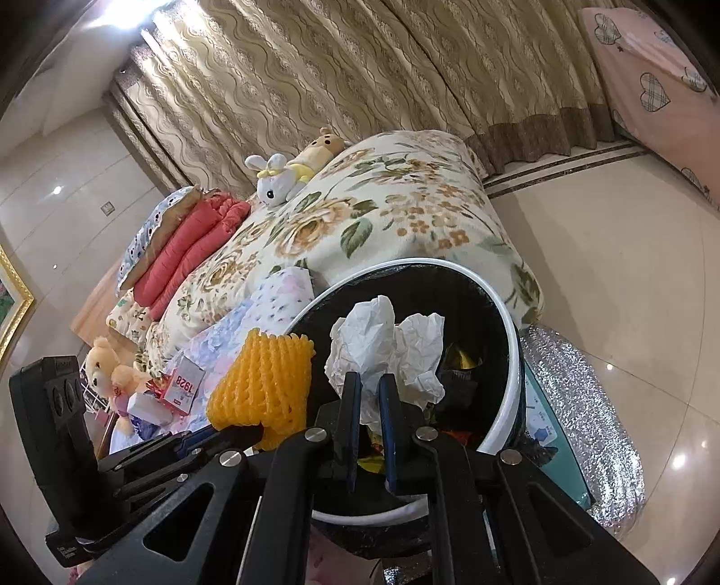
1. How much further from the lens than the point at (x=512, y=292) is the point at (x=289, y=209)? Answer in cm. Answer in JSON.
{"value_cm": 24.1}
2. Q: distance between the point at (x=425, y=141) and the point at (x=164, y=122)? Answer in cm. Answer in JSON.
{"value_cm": 169.8}
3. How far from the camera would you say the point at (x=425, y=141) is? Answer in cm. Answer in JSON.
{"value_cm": 76.2}
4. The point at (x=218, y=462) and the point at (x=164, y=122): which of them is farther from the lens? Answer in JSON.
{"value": "point at (x=164, y=122)"}
